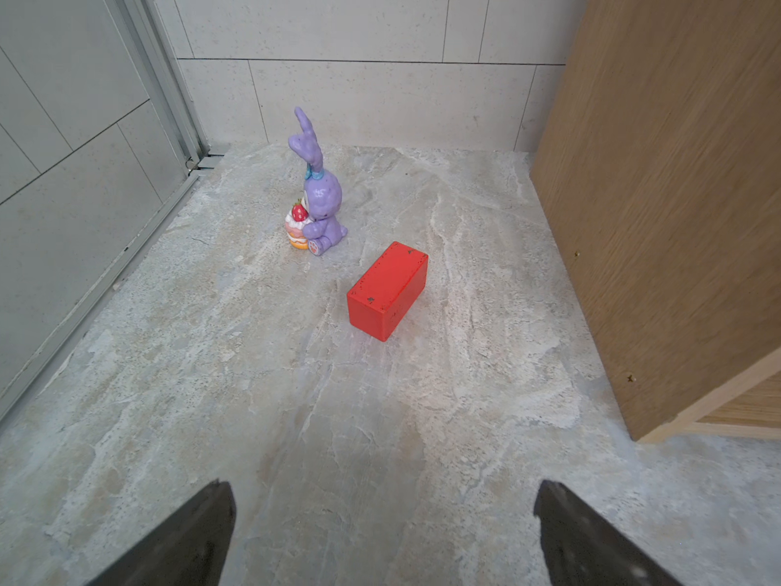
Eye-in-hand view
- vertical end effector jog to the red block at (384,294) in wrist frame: Up 0.005 metres.
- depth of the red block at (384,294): 0.197 metres.
